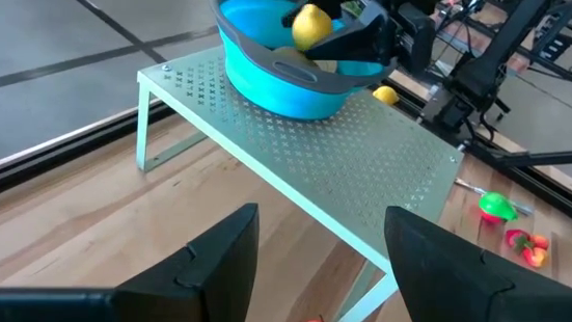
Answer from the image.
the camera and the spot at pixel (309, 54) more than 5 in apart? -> yes
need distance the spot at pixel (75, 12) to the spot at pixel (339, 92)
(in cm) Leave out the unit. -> 255.1
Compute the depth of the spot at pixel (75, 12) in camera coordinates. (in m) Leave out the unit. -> 2.189
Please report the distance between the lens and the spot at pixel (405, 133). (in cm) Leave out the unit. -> 41.1
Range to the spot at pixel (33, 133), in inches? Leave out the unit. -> 56.8
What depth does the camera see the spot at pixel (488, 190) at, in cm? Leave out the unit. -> 65.7
